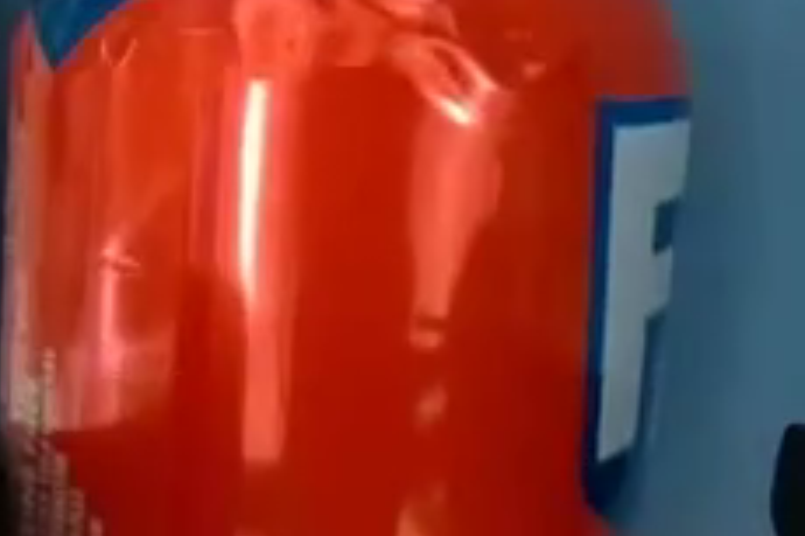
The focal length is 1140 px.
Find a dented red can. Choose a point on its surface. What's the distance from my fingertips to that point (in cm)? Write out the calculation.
Where the fingertips would meet: at (396, 487), depth ≈ 11.0 cm
Dented red can: at (334, 313), depth ≈ 7.8 cm
Ahead = object depth - fingertip depth = 7.8 - 11.0 = -3.2 cm
Right of the fingertips ≈ -0.7 cm
Down from the fingertips ≈ -1.7 cm
Distance = √(ahead² + right² + down²) = √((-3.2)² + (-0.7)² + (-1.7)²) = 3.7 cm
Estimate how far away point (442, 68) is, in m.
0.076
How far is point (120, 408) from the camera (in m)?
0.083
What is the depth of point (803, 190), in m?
0.119
